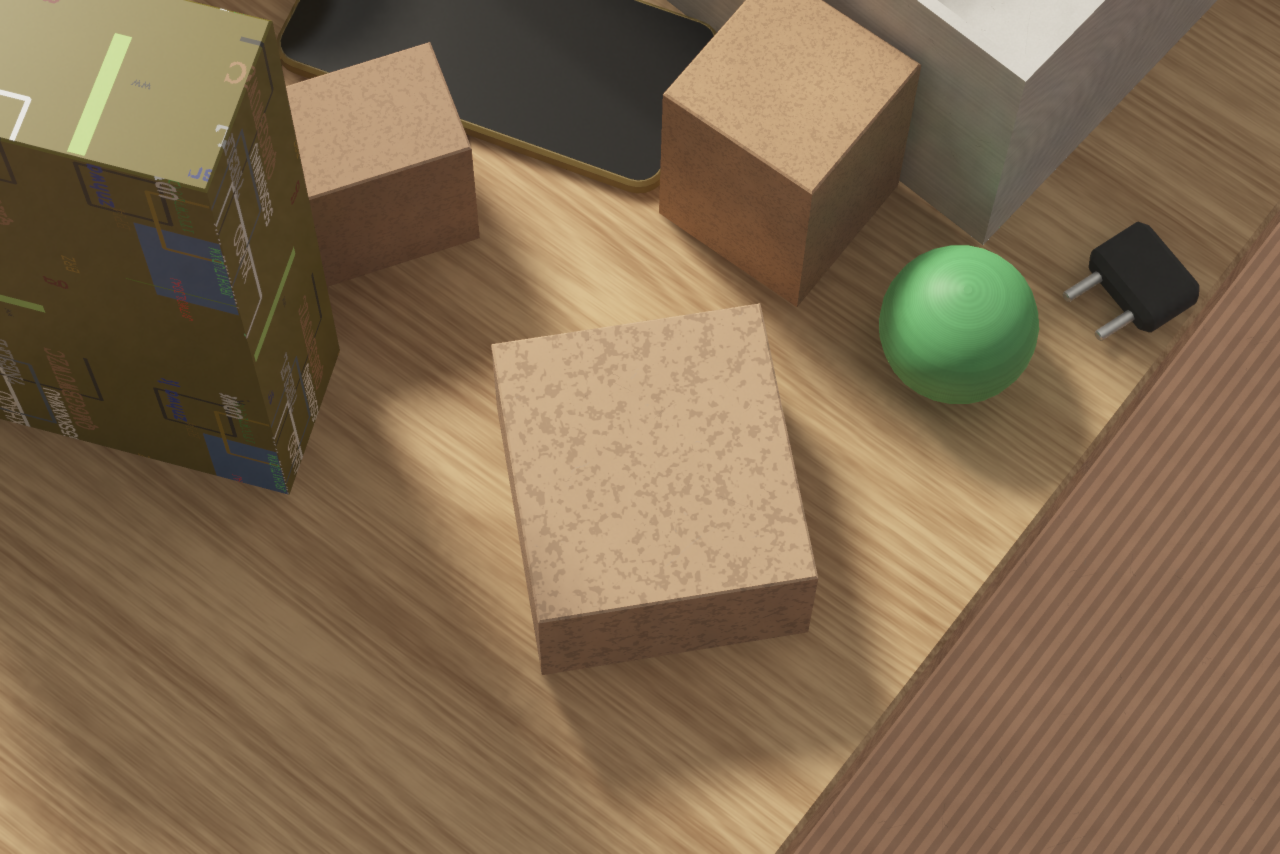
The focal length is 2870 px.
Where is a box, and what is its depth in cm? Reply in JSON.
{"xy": [384, 163], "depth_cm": 100.1}
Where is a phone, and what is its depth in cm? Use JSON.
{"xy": [525, 70], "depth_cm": 108.7}
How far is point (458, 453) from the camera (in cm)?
103.4
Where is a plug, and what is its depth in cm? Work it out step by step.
Location: (1138, 280)
Endpoints: (1096, 248), (1160, 326)
Span in the image = √((1160 − 1096)² + (326 − 248)²) = 101 px
Real span ≈ 3.7 cm
Distance = focal length × real span / span in the image = 2870 × 3.7 / 101 = 105.1 cm
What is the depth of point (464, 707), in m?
0.996
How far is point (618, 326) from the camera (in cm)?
99.3
